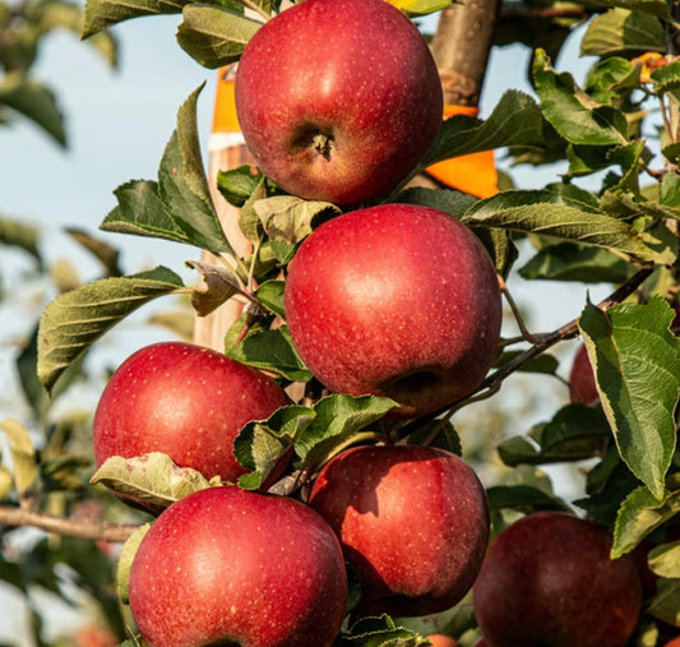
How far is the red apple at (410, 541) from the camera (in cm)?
100.0
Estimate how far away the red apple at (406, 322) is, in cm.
97.4
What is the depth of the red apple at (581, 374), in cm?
127.1
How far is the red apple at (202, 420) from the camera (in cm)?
100.4
